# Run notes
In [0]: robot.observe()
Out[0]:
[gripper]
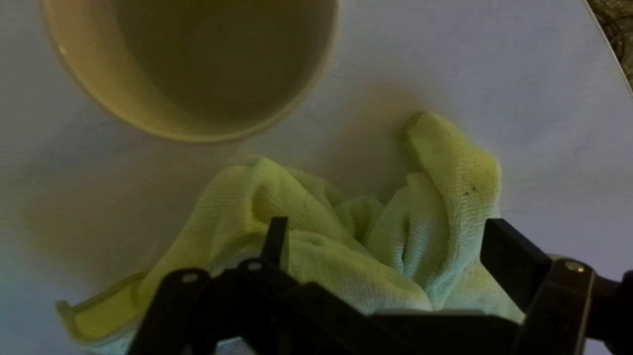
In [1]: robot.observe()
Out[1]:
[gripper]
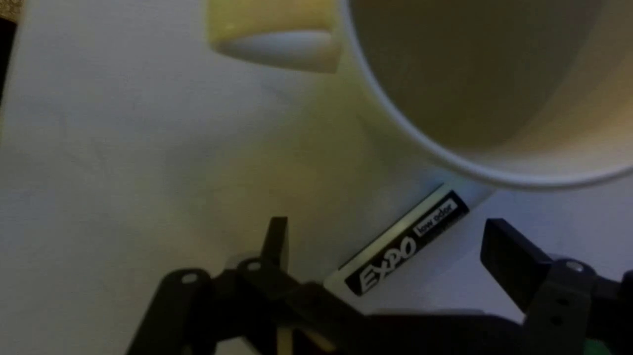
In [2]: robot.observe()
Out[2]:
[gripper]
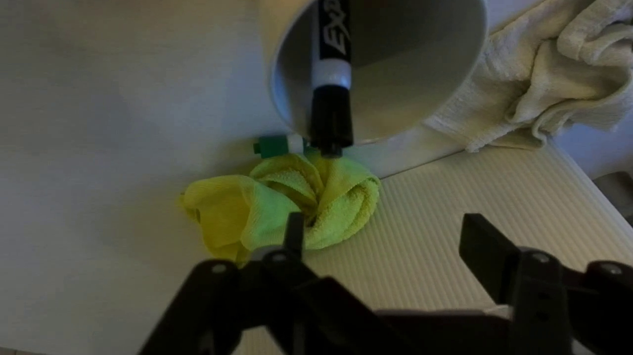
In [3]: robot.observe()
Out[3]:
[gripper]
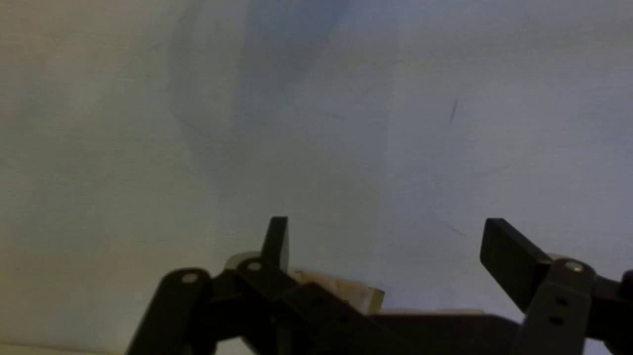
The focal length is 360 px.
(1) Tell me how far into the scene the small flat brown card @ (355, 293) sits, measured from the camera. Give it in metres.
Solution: 0.201 m
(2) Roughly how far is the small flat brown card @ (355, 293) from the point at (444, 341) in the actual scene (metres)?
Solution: 0.118 m
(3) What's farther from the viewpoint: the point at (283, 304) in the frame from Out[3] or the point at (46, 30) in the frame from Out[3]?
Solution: the point at (46, 30) in the frame from Out[3]
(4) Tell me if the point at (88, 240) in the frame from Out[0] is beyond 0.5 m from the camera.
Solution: no
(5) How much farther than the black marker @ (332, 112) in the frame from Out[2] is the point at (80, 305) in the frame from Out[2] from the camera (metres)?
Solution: 0.382 m
